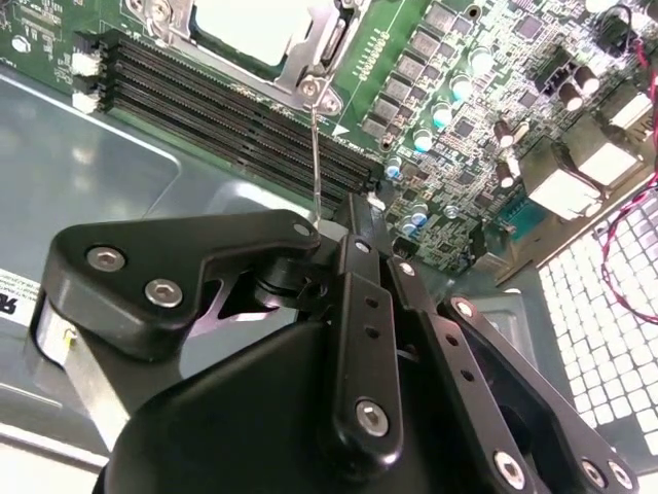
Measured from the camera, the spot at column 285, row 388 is 71 mm away.
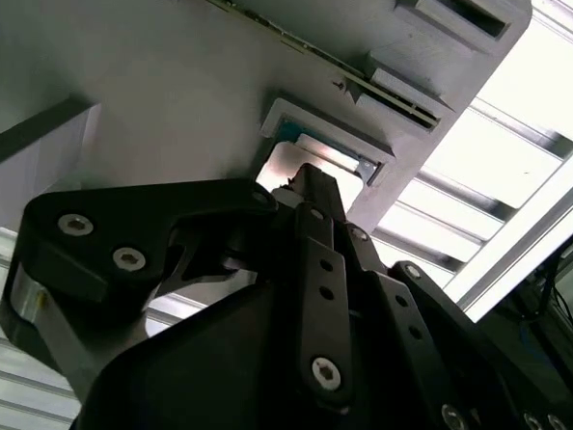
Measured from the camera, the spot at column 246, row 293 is 87 mm away.
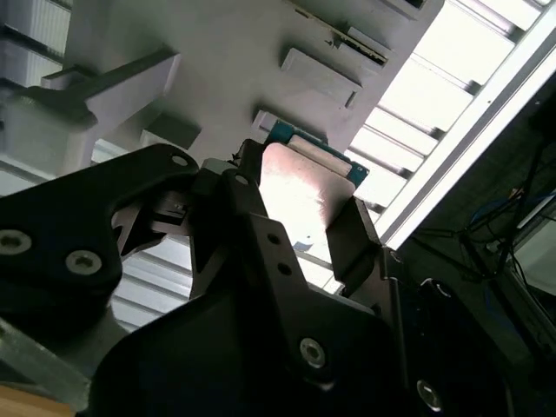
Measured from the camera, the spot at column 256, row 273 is 78 mm away.
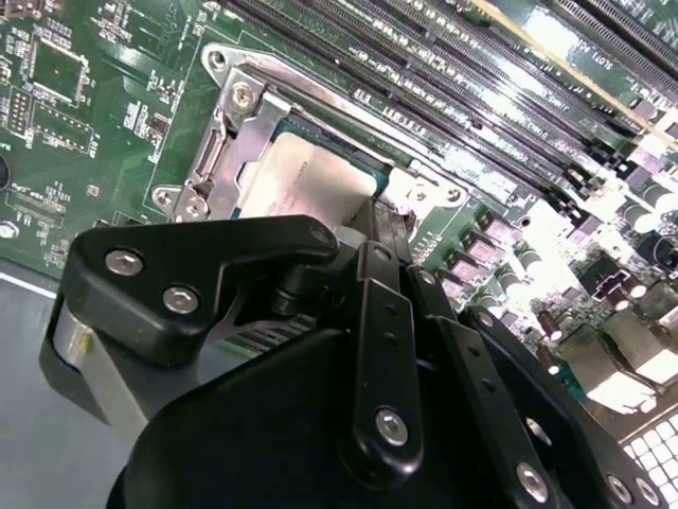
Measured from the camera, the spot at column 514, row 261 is 173 mm away.
